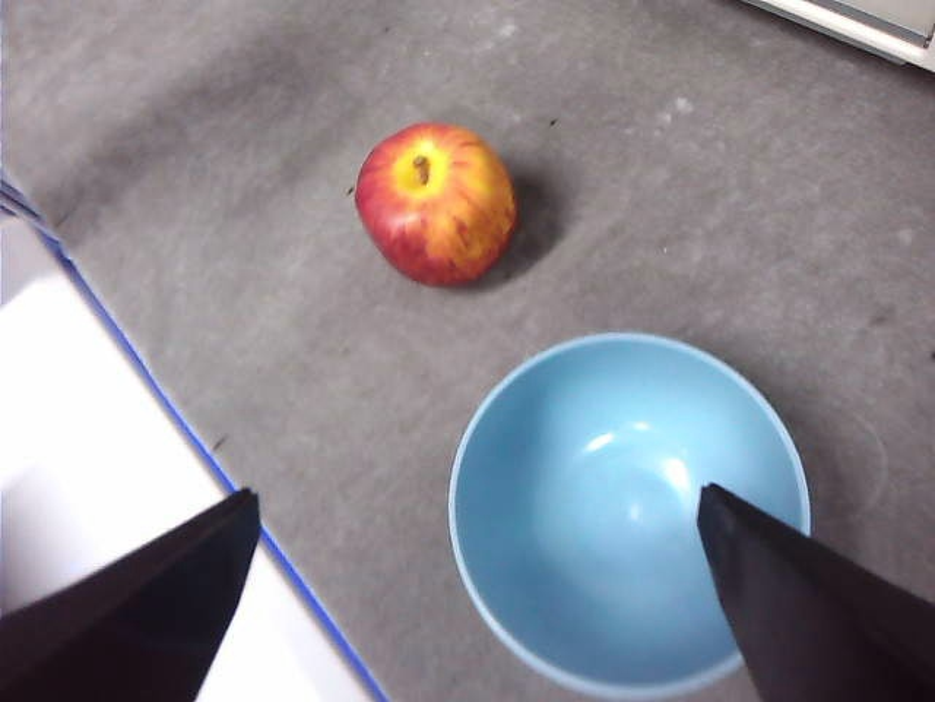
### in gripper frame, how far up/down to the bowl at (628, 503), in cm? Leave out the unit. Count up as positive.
-8.9

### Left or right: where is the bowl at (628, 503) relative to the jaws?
right

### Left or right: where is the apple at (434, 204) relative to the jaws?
left

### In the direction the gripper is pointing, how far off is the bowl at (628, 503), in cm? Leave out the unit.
13.0

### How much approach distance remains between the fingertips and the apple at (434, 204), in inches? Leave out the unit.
7.7

